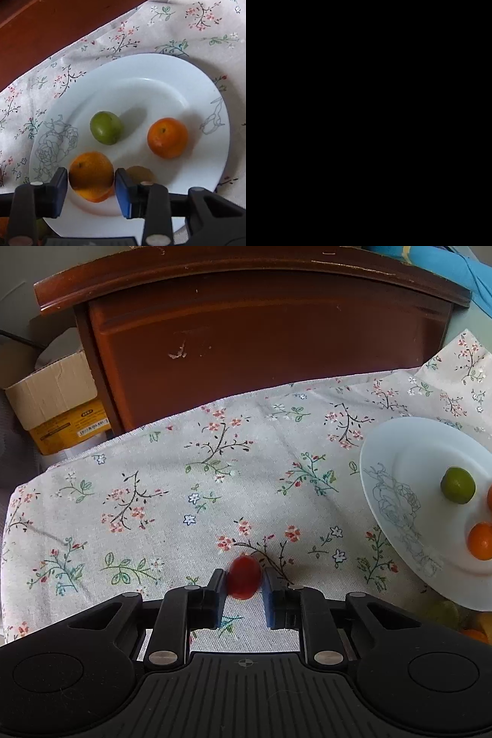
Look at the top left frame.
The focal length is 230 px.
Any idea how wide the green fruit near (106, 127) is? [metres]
0.032 m
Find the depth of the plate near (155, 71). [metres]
0.233 m
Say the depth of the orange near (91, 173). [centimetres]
13.6 cm
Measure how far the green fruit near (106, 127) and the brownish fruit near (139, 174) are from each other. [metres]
0.058 m
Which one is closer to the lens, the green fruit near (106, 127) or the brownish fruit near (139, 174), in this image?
The brownish fruit
